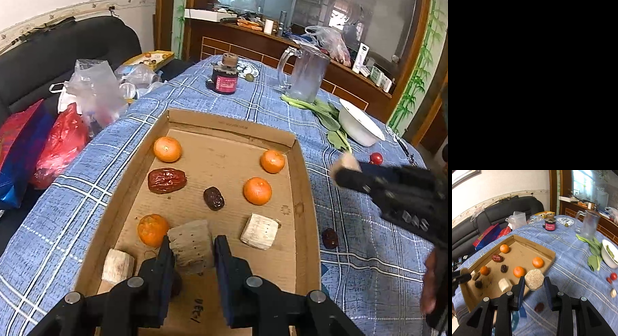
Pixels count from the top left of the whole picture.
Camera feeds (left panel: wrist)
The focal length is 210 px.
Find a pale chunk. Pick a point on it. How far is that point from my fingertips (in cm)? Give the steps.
Where the fingertips would meet: pixel (194, 241), depth ≈ 13.1 cm
Pale chunk: pixel (191, 245), depth ≈ 10.7 cm
Ahead = object depth − fingertip depth = 10.7 − 13.1 = -2.4 cm
Right of the fingertips ≈ -0.2 cm
Down from the fingertips ≈ -0.4 cm
Straight-line distance = √(ahead² + right² + down²) = √((-2.4)² + (-0.2)² + (-0.4)²) = 2.4 cm
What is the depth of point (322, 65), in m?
0.358
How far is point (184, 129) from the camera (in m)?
0.323
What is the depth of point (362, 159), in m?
0.342
